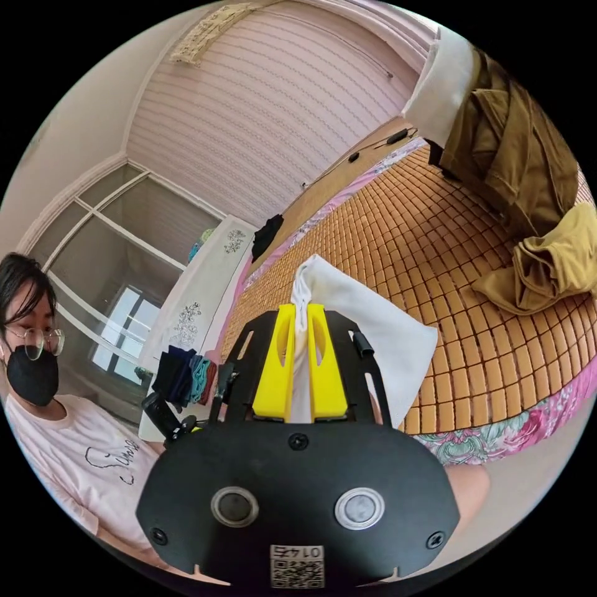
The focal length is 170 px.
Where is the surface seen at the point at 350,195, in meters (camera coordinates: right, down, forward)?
(0.266, -0.561, 0.777)

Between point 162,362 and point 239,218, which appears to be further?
point 239,218

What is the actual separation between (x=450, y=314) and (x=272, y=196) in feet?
7.35

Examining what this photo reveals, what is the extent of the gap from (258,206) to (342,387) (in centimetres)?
244.3

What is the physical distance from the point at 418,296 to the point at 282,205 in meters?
2.16

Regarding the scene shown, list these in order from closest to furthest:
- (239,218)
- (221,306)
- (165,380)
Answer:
(165,380), (221,306), (239,218)

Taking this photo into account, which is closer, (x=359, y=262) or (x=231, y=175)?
(x=359, y=262)

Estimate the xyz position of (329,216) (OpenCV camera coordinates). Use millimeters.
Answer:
(159, -460, 843)

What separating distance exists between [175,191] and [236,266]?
1535 mm

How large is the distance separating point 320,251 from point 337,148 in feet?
5.10

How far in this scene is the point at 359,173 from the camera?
83.1 centimetres

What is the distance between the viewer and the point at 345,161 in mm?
1183

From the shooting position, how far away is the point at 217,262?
67.83 inches

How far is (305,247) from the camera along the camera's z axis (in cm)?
89.6

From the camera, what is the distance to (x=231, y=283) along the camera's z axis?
5.650 ft

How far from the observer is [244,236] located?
207.6cm

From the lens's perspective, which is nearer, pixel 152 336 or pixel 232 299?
pixel 152 336

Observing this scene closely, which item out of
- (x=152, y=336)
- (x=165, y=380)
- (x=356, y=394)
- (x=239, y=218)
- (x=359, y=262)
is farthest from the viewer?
(x=239, y=218)

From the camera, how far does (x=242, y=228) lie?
2116mm

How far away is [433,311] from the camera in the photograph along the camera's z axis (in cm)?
26.1

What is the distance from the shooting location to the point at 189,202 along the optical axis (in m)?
1.90

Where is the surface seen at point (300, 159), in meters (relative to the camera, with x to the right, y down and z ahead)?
(0.013, -1.571, 1.515)

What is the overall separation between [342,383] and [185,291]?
5.628 ft
